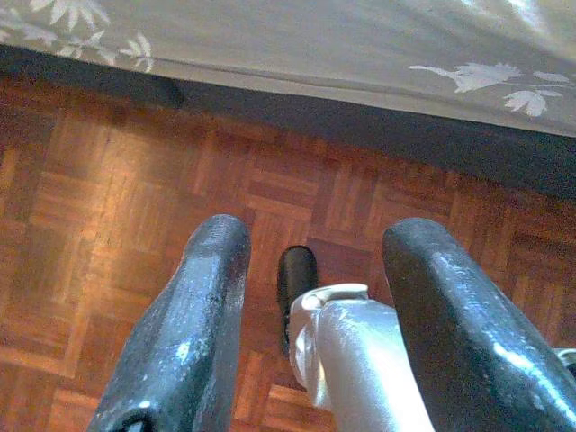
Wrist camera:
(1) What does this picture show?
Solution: Two dark gripper fingers and a silver part with a black rounded tip are seen above a reddish-brown parquet floor, with pale leaf-patterned fabric along the top.
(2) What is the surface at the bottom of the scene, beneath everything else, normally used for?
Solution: Walking and standing on
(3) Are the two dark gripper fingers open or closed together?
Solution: The two dark fingers are open, with a gap between them.
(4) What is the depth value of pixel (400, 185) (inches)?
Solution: 26.8 in
